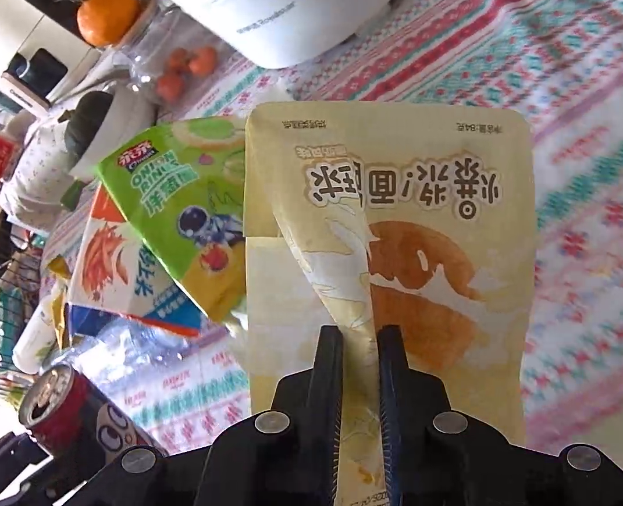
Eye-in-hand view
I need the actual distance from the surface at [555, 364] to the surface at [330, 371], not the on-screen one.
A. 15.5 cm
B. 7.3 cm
A. 15.5 cm
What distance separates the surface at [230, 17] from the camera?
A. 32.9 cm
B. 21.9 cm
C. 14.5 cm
A. 32.9 cm
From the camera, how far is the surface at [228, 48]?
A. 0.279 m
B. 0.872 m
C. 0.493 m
C. 0.493 m
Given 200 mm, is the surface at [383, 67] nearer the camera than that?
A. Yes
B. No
B. No
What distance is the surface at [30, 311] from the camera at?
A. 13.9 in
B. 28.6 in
B. 28.6 in
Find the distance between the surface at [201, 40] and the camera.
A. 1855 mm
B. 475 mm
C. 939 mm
B. 475 mm
